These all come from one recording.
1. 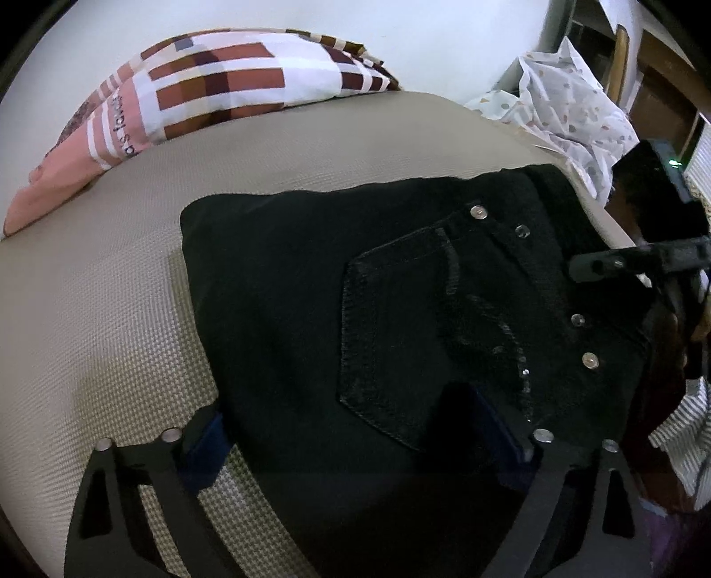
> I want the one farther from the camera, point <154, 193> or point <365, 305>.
point <154, 193>
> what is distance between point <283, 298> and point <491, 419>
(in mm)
91
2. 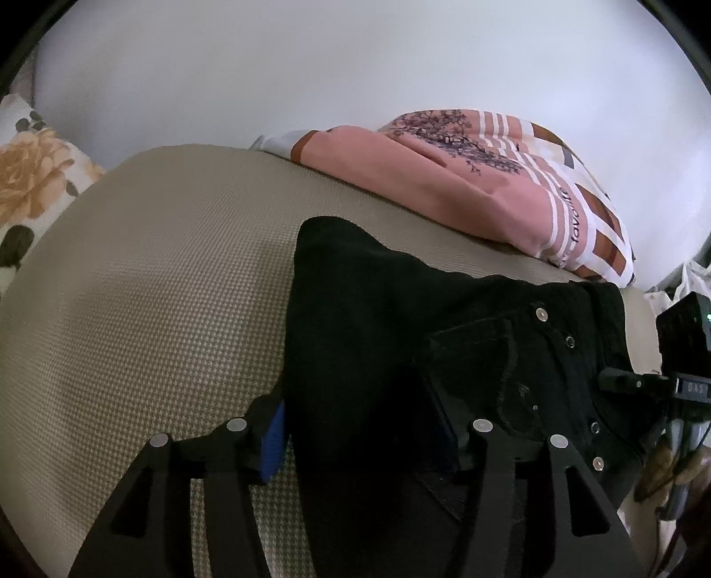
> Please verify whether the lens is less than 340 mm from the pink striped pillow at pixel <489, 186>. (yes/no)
Yes
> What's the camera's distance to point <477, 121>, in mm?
330
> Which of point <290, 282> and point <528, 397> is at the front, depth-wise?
point <528, 397>
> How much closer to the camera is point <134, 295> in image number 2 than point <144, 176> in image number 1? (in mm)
78
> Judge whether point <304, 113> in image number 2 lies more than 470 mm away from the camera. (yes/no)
No
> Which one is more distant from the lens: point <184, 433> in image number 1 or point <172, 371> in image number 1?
point <172, 371> in image number 1
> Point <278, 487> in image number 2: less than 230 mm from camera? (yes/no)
Yes
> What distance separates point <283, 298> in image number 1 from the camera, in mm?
110
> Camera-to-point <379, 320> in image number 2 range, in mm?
113
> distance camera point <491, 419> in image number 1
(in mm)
76
